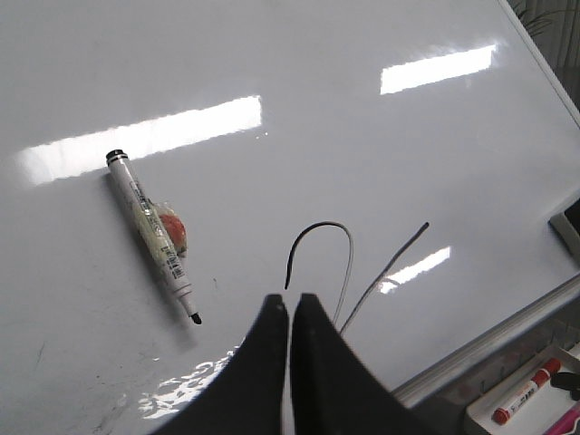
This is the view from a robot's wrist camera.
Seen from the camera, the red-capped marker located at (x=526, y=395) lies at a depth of 544 mm.
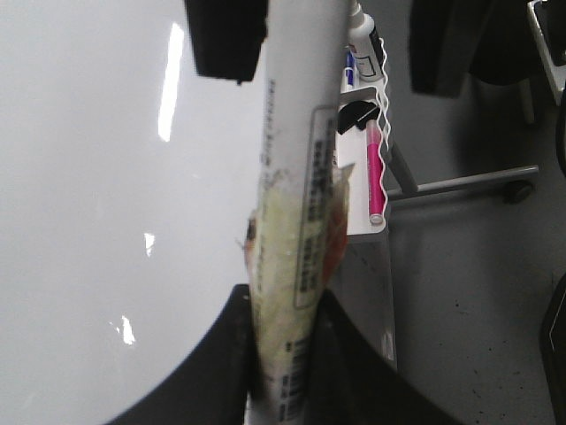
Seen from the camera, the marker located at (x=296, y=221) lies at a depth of 83 mm.
